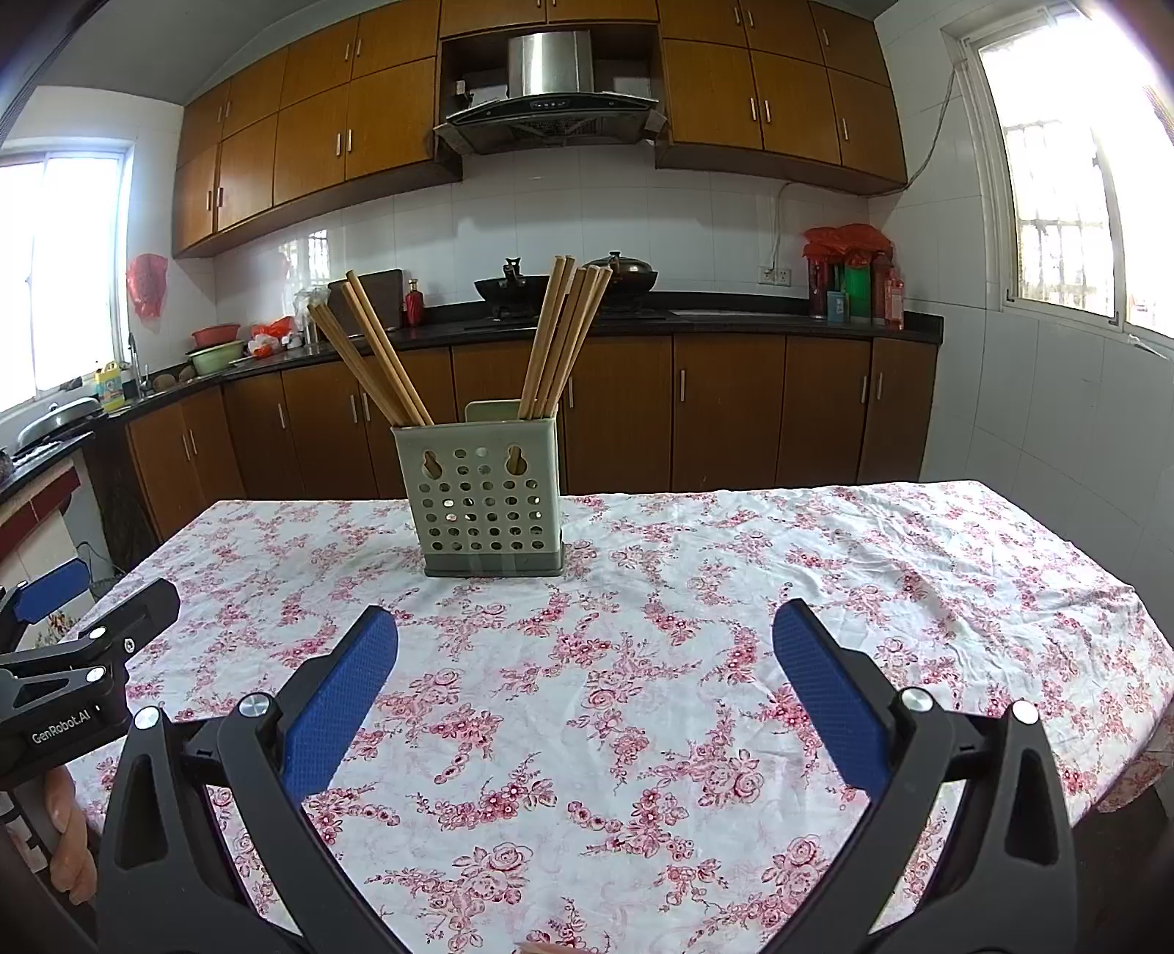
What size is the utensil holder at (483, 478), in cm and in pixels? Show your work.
True span ≈ 15.4 cm
Edge pixels: (473, 402), (483, 575)
Span in the image = √((483 - 473)² + (575 - 402)²) = 173 px
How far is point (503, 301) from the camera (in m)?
1.59
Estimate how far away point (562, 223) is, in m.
1.79
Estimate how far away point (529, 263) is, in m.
1.86
